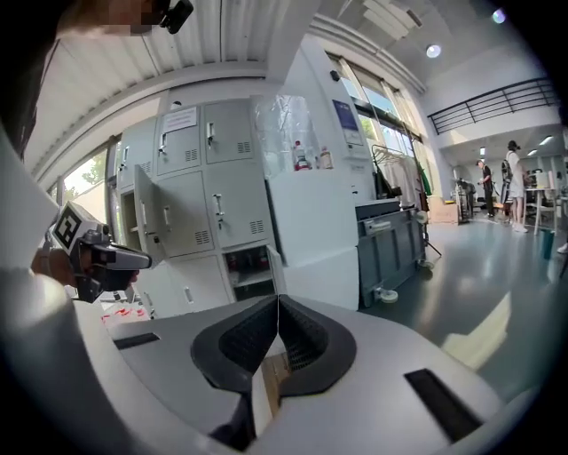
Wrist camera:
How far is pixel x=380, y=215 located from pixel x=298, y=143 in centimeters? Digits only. 86.0
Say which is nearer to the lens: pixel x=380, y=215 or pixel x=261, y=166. pixel x=261, y=166
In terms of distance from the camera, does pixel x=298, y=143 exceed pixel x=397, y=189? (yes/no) No
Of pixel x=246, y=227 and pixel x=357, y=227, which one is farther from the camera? pixel x=357, y=227
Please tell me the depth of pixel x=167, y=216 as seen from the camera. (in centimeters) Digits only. 58.0
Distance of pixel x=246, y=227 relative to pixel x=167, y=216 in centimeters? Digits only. 43.6
